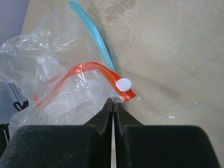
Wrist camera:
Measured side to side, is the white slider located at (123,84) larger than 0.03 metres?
no
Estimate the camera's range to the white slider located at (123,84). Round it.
0.13 metres
